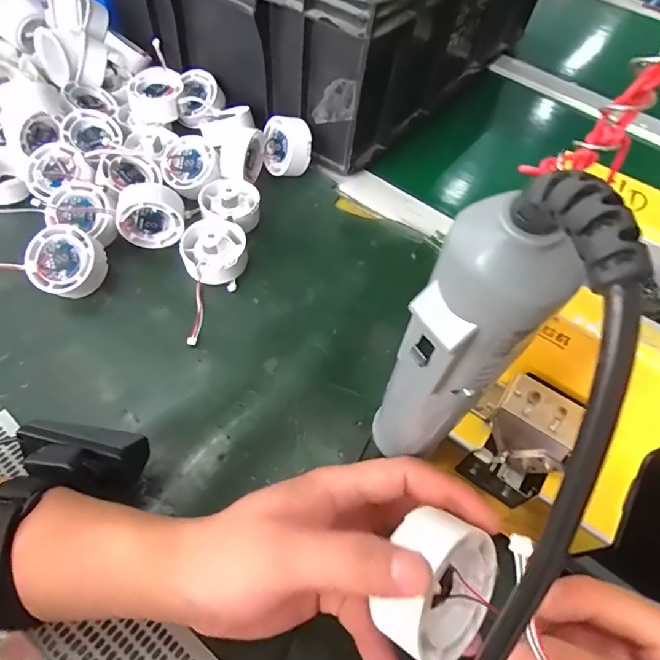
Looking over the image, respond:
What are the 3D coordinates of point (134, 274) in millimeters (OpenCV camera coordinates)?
(-170, -48, 402)

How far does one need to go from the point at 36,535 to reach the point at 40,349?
0.18 m

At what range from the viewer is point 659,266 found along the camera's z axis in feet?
0.89

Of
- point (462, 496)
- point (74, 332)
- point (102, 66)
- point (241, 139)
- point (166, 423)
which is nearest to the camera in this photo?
point (462, 496)

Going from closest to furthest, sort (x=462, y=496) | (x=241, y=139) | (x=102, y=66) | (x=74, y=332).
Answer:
(x=462, y=496)
(x=74, y=332)
(x=241, y=139)
(x=102, y=66)

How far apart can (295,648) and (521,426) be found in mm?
177

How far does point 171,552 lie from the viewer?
20.2 cm

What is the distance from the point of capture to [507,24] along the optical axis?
2.108 feet

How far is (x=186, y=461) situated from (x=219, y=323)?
4.53 inches

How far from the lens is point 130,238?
1.327 feet

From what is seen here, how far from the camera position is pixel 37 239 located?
0.36 meters

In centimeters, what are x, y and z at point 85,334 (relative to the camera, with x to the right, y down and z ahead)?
(-19.4, 0.4, 36.5)

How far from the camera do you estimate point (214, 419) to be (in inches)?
13.00

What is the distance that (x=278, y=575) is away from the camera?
17.8 cm

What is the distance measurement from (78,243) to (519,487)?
35.5 centimetres

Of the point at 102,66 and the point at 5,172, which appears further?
the point at 102,66

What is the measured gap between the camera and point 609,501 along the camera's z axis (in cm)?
24.9

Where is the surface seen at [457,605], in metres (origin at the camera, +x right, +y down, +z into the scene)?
(0.054, 0.116, 0.204)

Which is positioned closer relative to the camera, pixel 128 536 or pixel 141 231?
pixel 128 536

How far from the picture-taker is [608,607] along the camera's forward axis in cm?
18.5

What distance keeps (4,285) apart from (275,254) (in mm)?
223

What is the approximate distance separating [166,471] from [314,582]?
16.6cm
